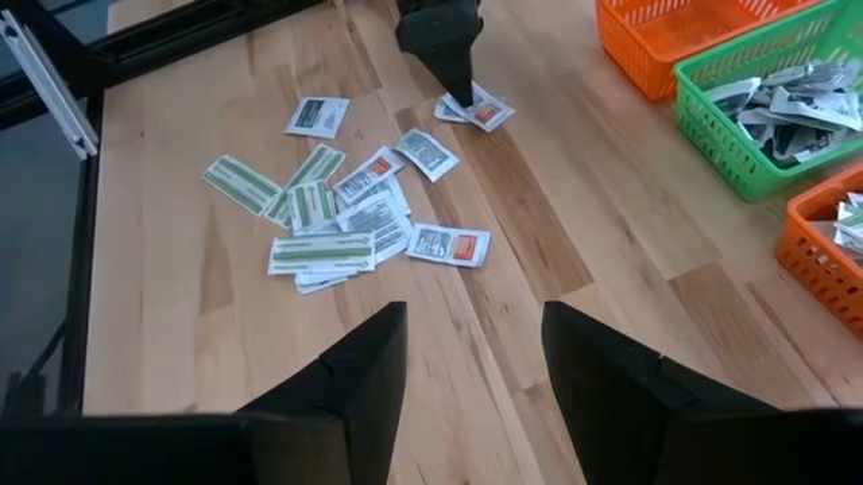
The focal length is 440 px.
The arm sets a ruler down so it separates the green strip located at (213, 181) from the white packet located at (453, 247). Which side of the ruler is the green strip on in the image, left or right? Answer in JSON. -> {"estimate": "left"}
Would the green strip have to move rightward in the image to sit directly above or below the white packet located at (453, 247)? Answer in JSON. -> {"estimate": "yes"}
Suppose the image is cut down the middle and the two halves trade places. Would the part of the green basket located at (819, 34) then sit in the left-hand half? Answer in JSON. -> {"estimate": "yes"}
